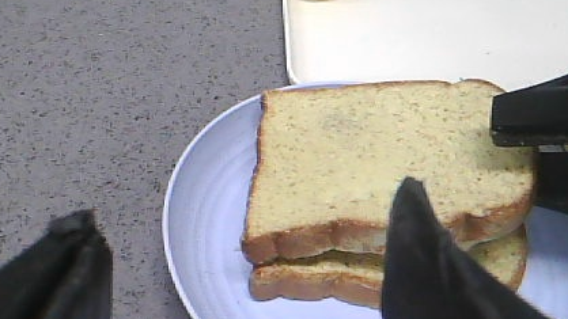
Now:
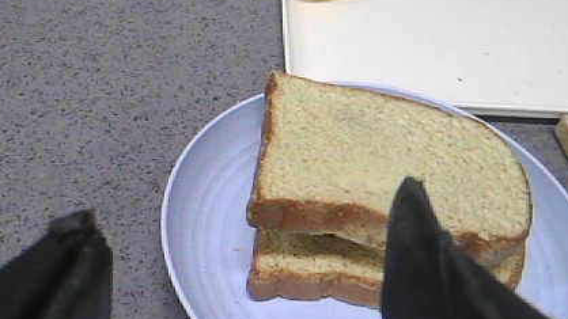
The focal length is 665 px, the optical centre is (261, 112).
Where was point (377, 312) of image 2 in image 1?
[377, 313]
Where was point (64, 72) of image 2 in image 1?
[65, 71]
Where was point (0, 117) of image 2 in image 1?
[1, 116]
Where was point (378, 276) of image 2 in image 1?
[379, 276]
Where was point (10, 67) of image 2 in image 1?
[10, 66]
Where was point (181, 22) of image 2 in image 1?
[182, 21]
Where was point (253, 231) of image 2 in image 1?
hidden
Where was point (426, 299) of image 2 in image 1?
on the gripper
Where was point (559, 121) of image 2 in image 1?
hidden
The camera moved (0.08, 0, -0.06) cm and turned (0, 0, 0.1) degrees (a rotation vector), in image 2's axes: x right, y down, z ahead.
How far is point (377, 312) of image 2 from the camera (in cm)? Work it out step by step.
Same point in image 1: (377, 313)
Lens distortion: small
Without the rotation = (377, 313) rotated by (0, 0, -0.1) degrees = (377, 313)
Disparity in y = 313 - 312 = 1 px, too small to triangulate
Depth by eye ≈ 34.0 cm
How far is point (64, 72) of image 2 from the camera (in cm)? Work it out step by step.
Same point in image 1: (65, 71)
Lens distortion: small
Without the rotation = (65, 71) rotated by (0, 0, -0.1) degrees = (65, 71)
Disparity in x = 65 - 64 = 1 px, too small to triangulate
Depth by eye ≈ 46.4 cm
